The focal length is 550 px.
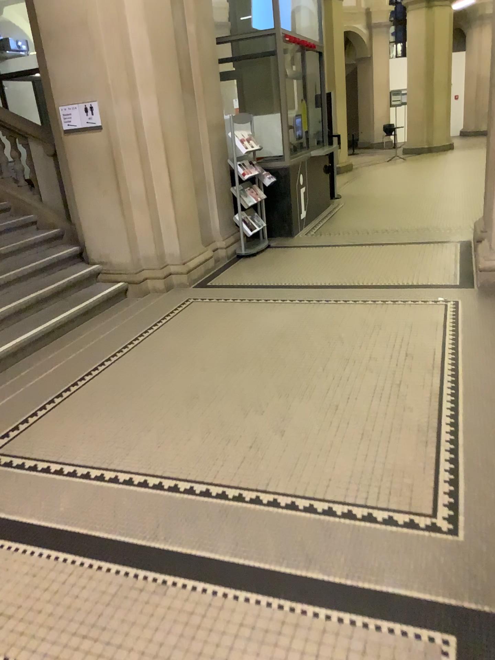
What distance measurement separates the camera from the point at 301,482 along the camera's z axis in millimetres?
2445

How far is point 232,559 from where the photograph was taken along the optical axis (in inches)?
80.4

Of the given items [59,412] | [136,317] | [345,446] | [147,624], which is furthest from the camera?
[136,317]

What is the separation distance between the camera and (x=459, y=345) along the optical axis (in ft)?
11.9

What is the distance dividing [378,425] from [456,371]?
0.78 meters

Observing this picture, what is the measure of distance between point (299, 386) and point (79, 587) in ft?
5.61

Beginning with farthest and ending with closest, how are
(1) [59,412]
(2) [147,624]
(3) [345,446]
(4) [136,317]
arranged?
(4) [136,317] → (1) [59,412] → (3) [345,446] → (2) [147,624]

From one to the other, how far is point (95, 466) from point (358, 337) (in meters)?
2.06

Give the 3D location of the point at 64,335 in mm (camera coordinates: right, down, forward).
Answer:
(-1504, 102, 4516)

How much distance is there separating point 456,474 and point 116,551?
1.46m

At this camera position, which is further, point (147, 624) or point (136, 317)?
point (136, 317)

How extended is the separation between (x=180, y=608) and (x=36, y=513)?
923 mm

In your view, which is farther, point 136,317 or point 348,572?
point 136,317

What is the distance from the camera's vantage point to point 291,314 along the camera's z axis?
4.51 metres

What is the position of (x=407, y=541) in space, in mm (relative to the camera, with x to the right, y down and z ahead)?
(604, 820, 2049)

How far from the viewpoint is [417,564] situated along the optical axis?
1940mm

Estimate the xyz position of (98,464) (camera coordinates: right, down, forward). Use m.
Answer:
(-0.74, 0.71, 2.74)

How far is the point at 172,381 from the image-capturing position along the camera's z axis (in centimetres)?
355

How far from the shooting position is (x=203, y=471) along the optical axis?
102 inches

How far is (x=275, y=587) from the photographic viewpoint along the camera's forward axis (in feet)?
6.24

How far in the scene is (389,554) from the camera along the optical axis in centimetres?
200

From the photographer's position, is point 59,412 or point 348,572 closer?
point 348,572

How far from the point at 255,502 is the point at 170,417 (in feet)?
3.02
